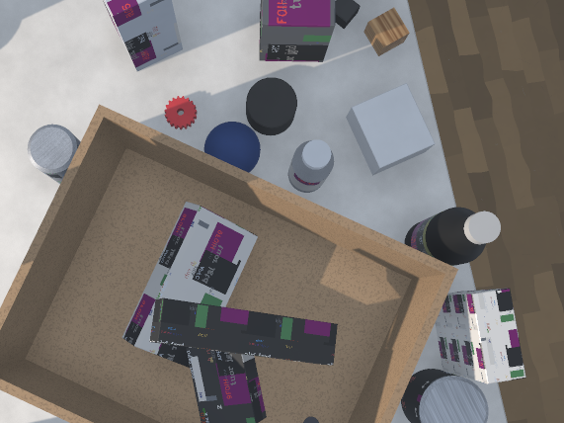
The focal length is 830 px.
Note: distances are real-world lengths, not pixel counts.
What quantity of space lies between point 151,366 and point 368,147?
0.364 m

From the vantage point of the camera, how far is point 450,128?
72.85 inches

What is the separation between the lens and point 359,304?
0.995 m

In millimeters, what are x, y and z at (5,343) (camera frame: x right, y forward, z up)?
(-289, 849, -138)

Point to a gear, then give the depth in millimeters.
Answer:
(179, 107), 1001 millimeters

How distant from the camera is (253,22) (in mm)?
1031

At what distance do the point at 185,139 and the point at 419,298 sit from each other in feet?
1.119

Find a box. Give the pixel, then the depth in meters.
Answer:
(296, 14), 0.896 meters

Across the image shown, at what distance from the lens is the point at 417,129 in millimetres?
969

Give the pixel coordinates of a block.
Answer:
(345, 10)

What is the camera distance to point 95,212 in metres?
0.992

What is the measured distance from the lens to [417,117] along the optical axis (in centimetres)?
97.1

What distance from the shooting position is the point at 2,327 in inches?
31.94

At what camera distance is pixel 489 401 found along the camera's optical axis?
39.07 inches

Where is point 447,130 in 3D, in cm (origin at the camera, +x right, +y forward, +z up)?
(36.6, 185.0, 17.8)
